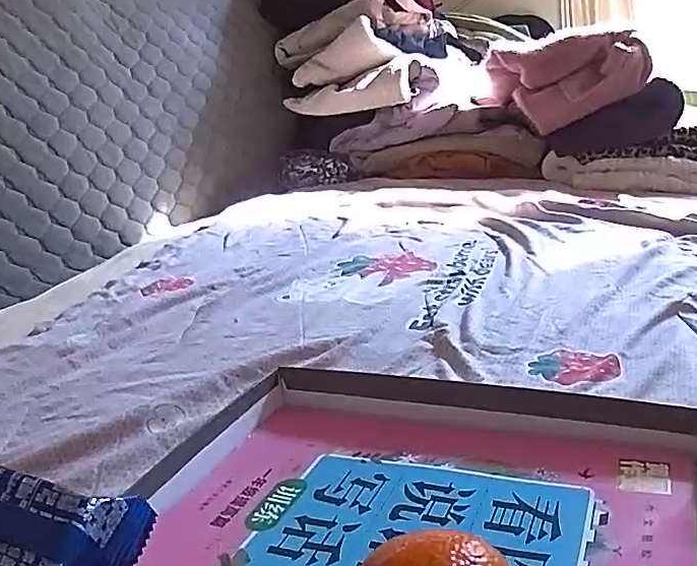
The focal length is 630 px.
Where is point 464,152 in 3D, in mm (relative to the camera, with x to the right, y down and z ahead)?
(242, -288, 1323)

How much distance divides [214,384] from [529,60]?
1034 millimetres

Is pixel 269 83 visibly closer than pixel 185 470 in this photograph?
No

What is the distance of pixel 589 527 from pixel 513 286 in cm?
36.5

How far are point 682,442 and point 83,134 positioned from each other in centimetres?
100.3

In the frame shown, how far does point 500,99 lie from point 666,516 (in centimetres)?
119.9

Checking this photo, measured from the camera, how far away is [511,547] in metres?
0.273

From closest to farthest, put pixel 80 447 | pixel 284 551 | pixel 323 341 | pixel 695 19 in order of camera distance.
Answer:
pixel 284 551, pixel 80 447, pixel 323 341, pixel 695 19

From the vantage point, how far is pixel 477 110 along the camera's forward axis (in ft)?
4.402

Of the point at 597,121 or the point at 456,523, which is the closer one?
the point at 456,523

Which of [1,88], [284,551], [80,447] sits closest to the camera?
[284,551]

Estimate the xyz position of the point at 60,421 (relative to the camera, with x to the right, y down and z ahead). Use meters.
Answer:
(-0.236, 0.099, 0.461)

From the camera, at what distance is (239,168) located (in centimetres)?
136.2

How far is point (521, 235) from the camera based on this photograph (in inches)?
30.49

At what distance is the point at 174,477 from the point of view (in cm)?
34.2

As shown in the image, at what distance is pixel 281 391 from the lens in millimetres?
447

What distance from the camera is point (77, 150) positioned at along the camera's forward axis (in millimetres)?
981

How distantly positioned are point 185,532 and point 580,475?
0.224m

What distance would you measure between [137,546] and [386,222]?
77.0 centimetres

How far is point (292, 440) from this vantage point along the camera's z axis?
40.0 cm

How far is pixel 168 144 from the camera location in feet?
3.879

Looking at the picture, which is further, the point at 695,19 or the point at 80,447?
the point at 695,19

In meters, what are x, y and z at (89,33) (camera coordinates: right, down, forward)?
(-0.474, -0.477, 1.014)
